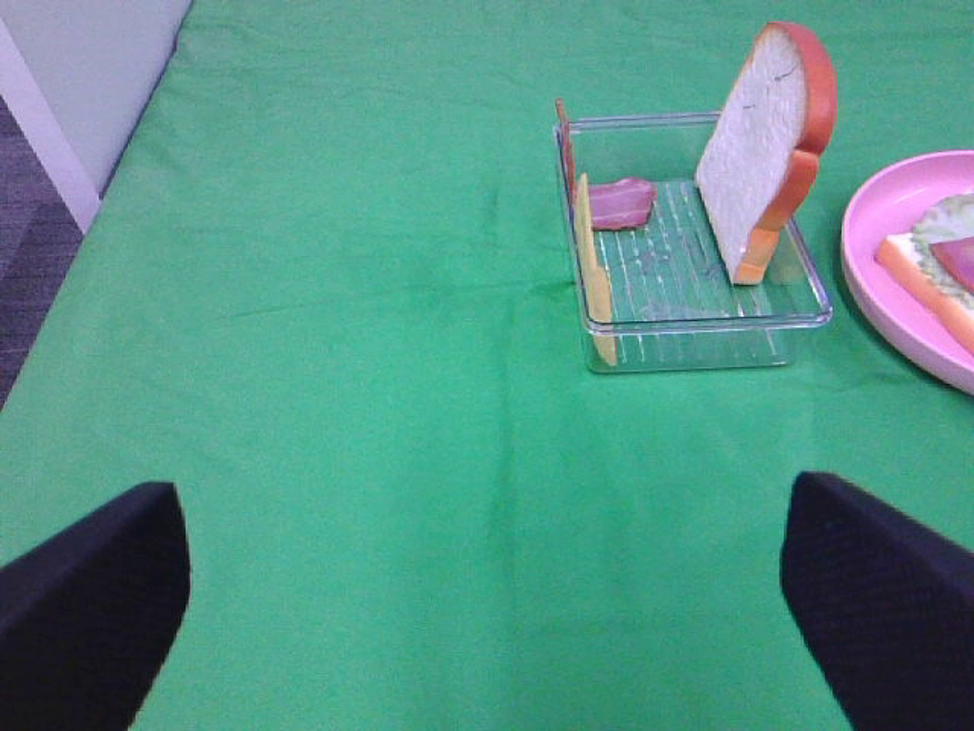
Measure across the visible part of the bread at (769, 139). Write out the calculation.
Actual size ≈ 13.6 cm
Endpoints: (721, 253), (815, 35)
Size in the image = sqrt((815 - 721)^2 + (253 - 35)^2) = 237 px
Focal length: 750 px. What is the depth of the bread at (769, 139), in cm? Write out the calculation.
Depth = focal length * actual size / size in the image = 750 * 13.6 / 237 = 43.0 cm
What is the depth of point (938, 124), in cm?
58.5
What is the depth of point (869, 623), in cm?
9.9
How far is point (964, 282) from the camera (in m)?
0.44
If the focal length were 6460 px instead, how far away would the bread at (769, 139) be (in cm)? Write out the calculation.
Depth = focal length * actual size / size in the image = 6460 * 13.6 / 237 = 370.7 cm
